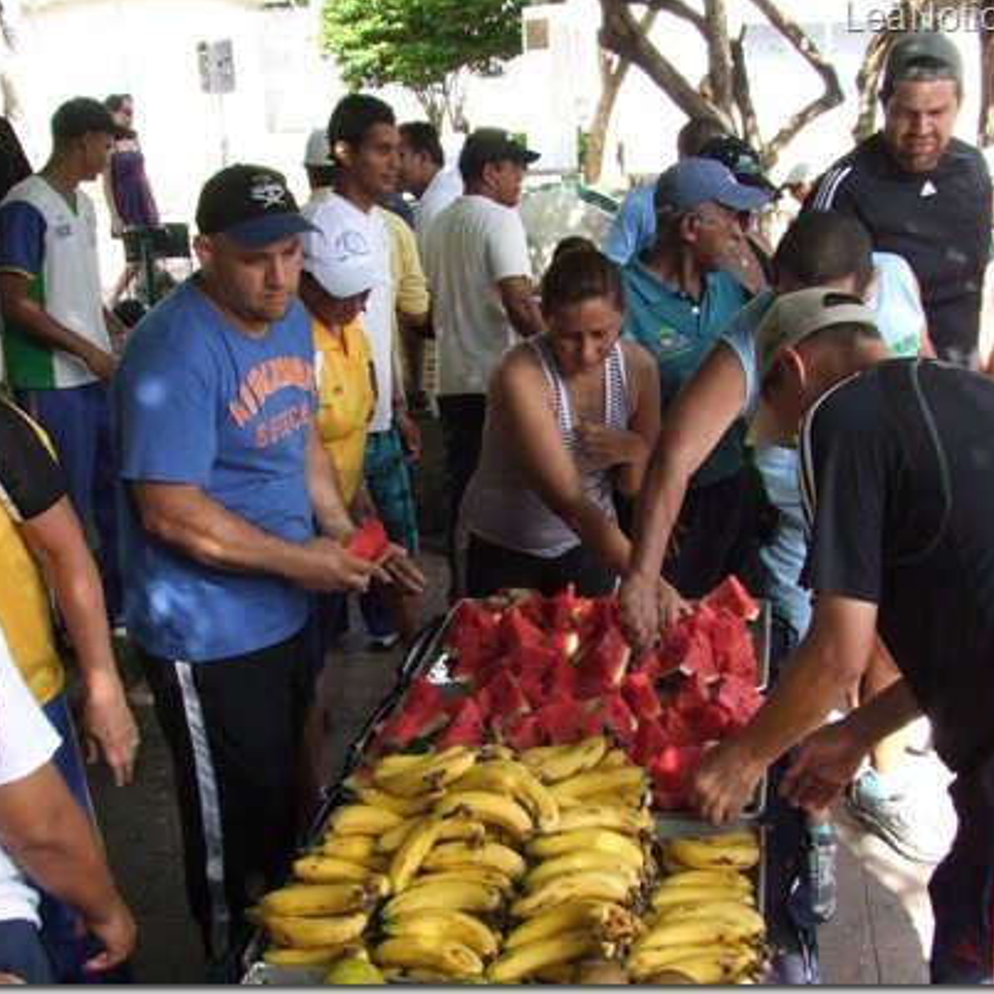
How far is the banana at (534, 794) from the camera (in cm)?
236.1
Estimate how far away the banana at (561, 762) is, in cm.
260.0
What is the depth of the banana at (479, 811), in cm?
231.8
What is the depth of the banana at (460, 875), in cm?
223.6
